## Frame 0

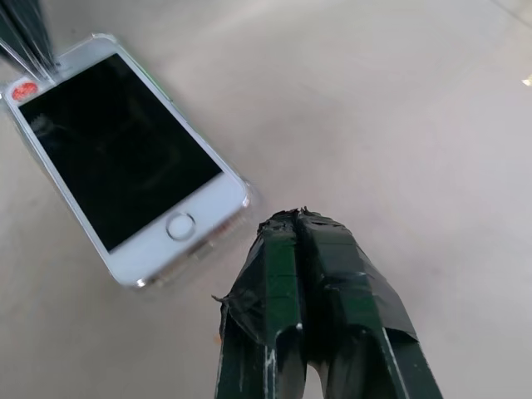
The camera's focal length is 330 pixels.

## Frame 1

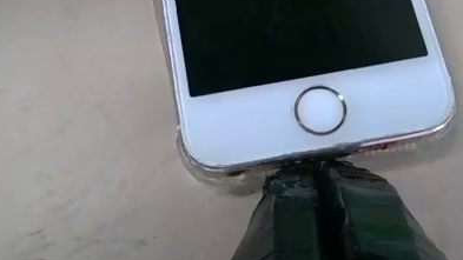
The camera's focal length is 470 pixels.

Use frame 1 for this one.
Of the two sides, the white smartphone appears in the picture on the right.
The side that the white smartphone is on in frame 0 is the left.
